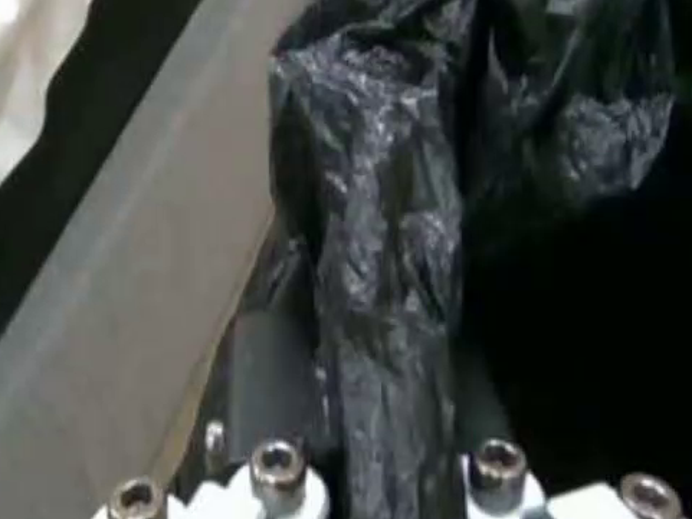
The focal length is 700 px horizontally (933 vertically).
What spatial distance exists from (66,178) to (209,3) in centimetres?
24.4

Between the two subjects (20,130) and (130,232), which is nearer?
(20,130)

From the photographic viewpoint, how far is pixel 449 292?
105 millimetres

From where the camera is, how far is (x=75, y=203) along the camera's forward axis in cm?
46.9

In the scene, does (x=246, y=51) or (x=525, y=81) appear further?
(x=246, y=51)

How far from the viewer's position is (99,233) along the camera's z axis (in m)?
0.468

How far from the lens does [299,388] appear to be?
0.108 metres

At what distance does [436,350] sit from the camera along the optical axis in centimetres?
10.1

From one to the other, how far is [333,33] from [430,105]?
0.072 ft

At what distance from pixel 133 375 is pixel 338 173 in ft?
1.424

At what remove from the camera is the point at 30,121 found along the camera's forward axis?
36.0 cm

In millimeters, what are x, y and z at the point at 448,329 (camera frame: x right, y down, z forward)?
(14, 8, 103)

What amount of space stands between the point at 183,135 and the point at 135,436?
180 mm

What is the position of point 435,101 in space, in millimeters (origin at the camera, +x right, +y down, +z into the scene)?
(14, -19, 118)

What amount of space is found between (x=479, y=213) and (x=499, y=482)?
5.1cm

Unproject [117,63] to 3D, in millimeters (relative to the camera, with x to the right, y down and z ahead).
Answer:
(-169, -108, 506)

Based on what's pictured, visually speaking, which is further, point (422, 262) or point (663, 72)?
point (663, 72)

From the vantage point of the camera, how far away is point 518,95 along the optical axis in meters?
0.129

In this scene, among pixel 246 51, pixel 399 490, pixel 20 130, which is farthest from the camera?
pixel 246 51

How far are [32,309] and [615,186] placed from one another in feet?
1.238

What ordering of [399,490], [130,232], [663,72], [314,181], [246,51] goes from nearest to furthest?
[399,490] → [314,181] → [663,72] → [130,232] → [246,51]

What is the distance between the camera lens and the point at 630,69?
138 mm

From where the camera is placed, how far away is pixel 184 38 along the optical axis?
0.606 m
